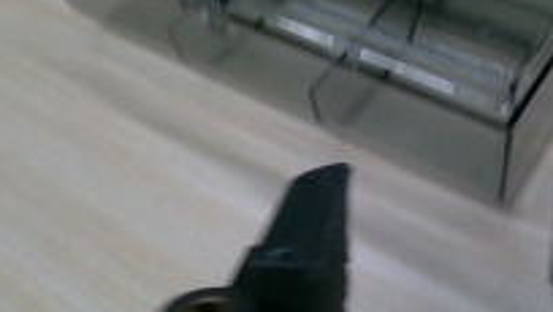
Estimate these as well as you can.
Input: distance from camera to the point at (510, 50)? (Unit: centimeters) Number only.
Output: 19.7
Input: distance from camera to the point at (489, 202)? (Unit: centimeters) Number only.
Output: 16.5
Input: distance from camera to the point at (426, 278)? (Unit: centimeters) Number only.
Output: 15.6
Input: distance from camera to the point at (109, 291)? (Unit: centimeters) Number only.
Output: 17.9
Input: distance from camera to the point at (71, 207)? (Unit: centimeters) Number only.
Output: 20.2
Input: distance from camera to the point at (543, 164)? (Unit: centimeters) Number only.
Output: 16.8
